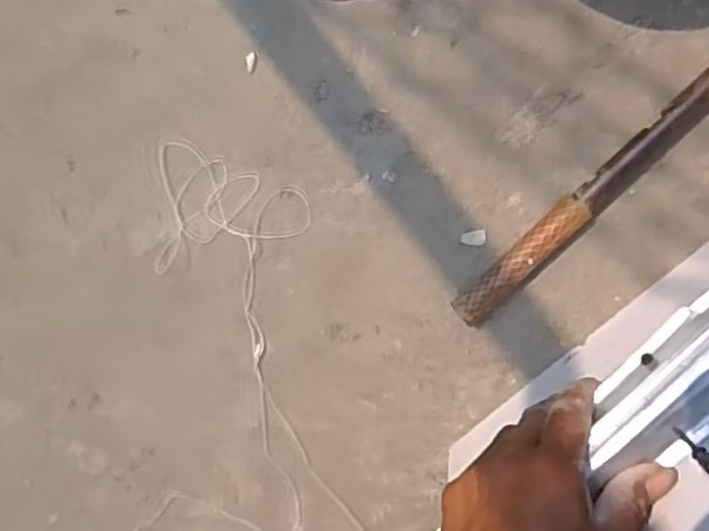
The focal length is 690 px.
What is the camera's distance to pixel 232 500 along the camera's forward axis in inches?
23.52

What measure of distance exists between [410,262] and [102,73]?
0.304 m

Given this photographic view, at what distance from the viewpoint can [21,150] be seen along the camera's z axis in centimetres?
58.9

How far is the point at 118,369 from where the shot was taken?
0.597m

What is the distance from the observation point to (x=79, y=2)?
0.573 metres

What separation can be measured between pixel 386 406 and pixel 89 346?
0.262m

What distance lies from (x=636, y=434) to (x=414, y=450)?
0.259 metres

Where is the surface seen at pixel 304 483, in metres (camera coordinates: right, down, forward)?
(-0.042, 0.186, 0.587)

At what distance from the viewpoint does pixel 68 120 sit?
1.923ft

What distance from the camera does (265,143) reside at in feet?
1.873

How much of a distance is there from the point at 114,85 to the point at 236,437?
316mm

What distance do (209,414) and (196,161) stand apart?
216mm

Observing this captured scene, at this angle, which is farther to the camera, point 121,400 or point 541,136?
point 121,400

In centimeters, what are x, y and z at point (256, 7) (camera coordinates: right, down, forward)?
(-8.0, -21.1, 56.1)

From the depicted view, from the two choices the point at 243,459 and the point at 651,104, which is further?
the point at 243,459

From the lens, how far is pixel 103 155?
0.583m

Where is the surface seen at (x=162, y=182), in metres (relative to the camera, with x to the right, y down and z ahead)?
(-0.161, -0.070, 0.577)

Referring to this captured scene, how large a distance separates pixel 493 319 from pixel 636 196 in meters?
0.147

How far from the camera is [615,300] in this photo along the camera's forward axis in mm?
543

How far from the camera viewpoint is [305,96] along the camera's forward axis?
56.1cm
